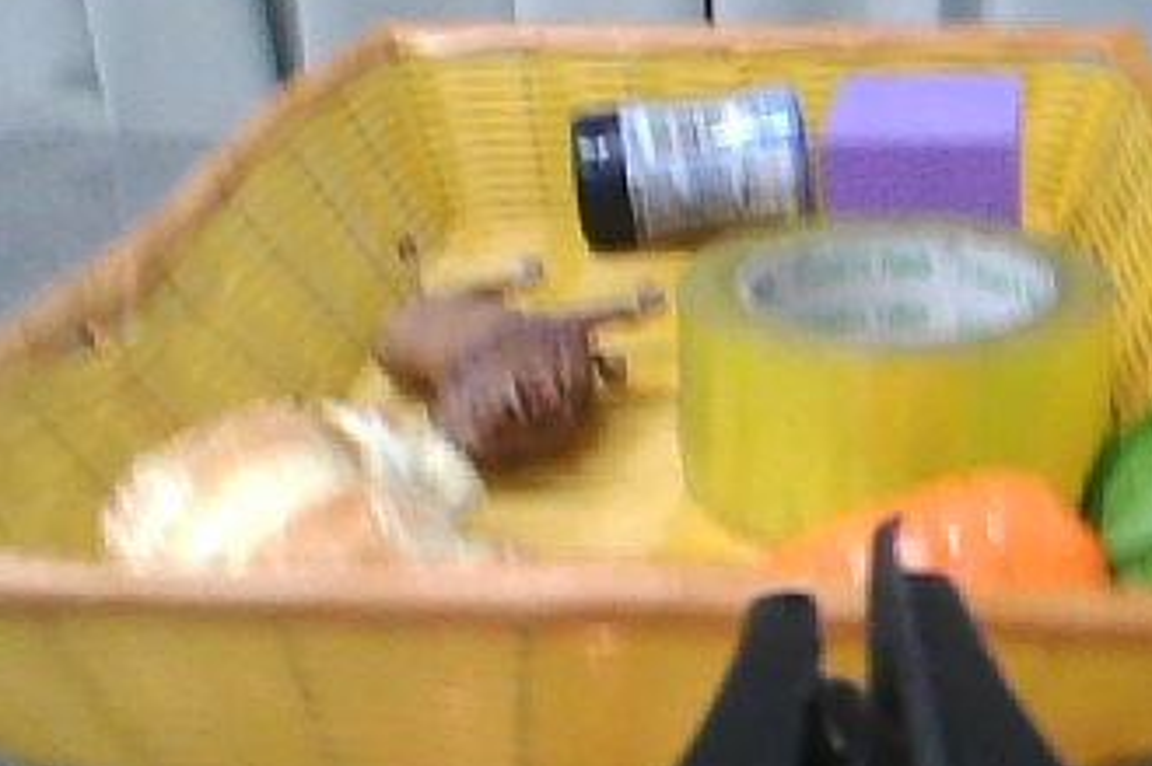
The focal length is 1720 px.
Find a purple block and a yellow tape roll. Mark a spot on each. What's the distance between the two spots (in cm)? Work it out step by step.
Purple block: pixel (919, 145), depth ≈ 52.0 cm
Yellow tape roll: pixel (863, 358), depth ≈ 38.9 cm
Gap in the image plane ≈ 5.9 cm
Depth gap = 52.0 − 38.9 = 13.1 cm
Distance = √(gap in the image plane² + depth gap²) = √(5.9² + 13.1²) = 14.4 cm
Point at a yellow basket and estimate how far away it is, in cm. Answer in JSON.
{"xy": [537, 687], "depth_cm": 28.9}
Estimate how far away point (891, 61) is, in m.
0.63
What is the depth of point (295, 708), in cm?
29.5
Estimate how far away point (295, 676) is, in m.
0.29
